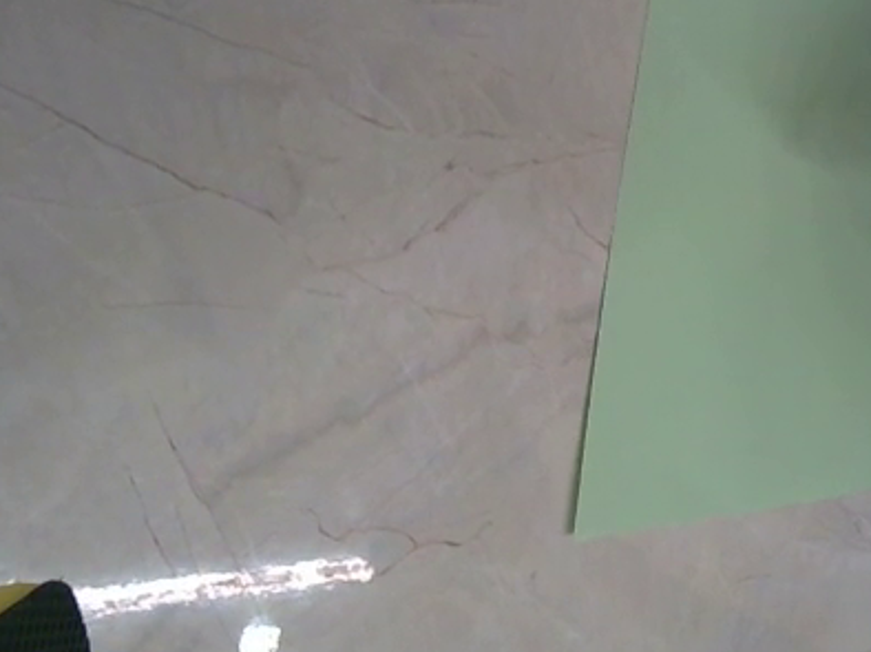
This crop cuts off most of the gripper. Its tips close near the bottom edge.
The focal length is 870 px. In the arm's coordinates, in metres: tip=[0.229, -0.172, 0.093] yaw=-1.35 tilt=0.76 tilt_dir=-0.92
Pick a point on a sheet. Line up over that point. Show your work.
Sheet: at (777, 208)
Going straight down, the gripper lands at: (209, 446)
Offset right in the image ≈ 0.166 m
Offset up in the image ≈ 0.035 m
Image right, in the arm's axes = (cos(yaw), sin(yaw)) = (cos(-1.35), sin(-1.35)) = (0.219, -0.976)
Image up, in the arm's axes = (-sin(yaw), cos(yaw)) = (0.976, 0.219)
Move = offset right * image right + offset up * image up = 0.166 * (0.219, -0.976) + 0.035 * (0.976, 0.219) = (0.071, -0.154) m
Goal = tip + move = (0.229, -0.172) + (0.071, -0.154) = (0.300, -0.326) m
Length of the move = sqrt(0.071^2 + (-0.154)^2) = 0.170 m
Already lined up (within 0.02 m)? 0.170 >= 0.02, so no
